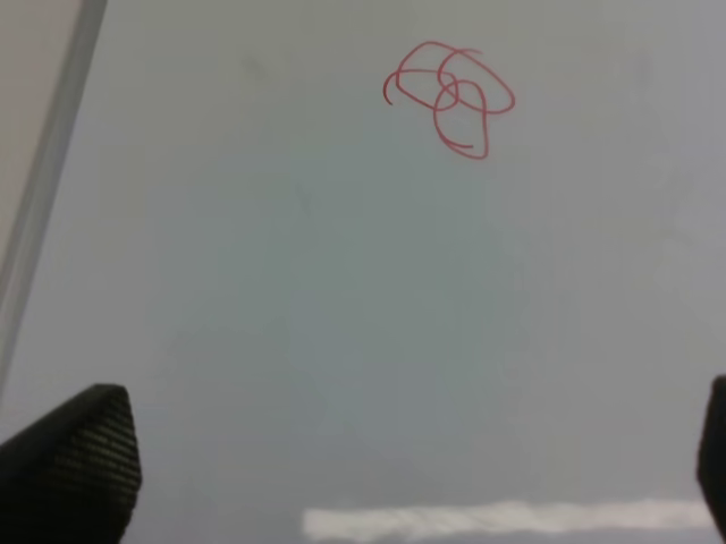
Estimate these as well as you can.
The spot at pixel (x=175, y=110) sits 472 mm from the camera.
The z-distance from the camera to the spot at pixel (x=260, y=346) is 396 mm.
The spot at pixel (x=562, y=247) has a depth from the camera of 435 mm.
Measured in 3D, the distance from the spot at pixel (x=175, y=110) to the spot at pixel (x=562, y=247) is 272 mm.
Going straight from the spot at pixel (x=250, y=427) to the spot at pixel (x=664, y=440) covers 226 mm.
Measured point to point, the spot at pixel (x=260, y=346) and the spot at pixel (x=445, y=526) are 140 mm apart.
